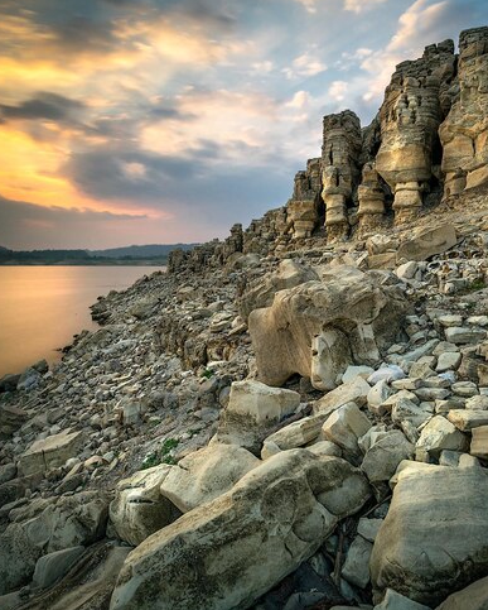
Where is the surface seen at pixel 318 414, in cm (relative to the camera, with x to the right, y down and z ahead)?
(105, 154, 492)

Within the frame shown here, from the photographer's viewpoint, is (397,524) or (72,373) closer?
(397,524)

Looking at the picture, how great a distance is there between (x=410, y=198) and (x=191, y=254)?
3162 cm

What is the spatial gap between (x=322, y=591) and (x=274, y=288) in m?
7.35

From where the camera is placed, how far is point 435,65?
22503 millimetres

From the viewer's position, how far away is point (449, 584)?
2.67 metres

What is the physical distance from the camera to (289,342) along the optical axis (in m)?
7.41

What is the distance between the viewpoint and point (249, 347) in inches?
406

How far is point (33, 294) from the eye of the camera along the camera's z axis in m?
66.7

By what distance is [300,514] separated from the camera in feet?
11.5

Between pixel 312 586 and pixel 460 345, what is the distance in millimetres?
4393

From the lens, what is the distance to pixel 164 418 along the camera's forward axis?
8962 mm

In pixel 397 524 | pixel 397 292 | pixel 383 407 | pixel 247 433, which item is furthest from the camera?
pixel 397 292

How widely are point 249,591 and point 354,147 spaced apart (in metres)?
31.2

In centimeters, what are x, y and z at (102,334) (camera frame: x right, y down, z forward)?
(-952, 189, 2284)

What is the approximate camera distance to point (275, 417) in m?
5.92

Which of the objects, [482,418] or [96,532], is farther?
[96,532]

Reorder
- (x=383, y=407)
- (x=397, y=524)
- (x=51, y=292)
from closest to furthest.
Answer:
(x=397, y=524) → (x=383, y=407) → (x=51, y=292)

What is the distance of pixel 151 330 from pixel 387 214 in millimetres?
18408

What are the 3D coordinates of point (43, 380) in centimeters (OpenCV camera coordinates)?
(-1054, 392, 1794)

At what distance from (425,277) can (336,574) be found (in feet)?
24.8

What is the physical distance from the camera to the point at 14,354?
84.1 ft

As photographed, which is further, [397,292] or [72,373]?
[72,373]
